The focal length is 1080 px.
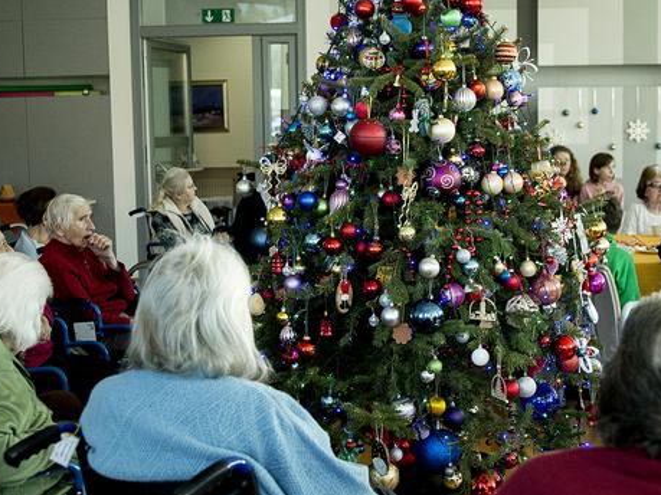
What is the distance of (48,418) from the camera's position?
2.72 metres

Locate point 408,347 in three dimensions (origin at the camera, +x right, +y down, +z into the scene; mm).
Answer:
(231, 295, 3168)

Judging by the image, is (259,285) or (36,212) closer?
(259,285)

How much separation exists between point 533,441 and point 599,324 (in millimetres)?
1337

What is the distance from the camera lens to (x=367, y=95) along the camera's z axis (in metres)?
3.14

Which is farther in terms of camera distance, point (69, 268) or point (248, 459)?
point (69, 268)

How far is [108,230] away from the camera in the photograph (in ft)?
31.5

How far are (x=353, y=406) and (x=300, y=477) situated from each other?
1115 millimetres

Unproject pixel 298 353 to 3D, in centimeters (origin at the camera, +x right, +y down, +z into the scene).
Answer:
(-9, 32, 332)

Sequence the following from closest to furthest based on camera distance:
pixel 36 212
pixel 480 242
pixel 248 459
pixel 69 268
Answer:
pixel 248 459 < pixel 480 242 < pixel 69 268 < pixel 36 212

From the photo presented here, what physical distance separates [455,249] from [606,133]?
6059 mm

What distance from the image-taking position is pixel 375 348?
3328 millimetres

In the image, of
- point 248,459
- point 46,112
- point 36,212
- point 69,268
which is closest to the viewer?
point 248,459

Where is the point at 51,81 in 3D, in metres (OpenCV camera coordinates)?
(-2.42, -1.45, 9.74)

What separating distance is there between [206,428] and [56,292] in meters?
3.03

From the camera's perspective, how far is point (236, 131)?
10.1 meters

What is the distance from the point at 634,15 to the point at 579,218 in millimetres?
5805

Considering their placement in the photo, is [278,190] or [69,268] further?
[69,268]

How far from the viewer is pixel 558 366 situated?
3387 mm

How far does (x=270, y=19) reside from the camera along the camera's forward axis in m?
9.29

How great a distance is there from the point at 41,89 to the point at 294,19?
92.9 inches

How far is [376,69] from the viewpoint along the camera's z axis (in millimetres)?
3225

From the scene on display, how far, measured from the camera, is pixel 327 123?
3335 mm
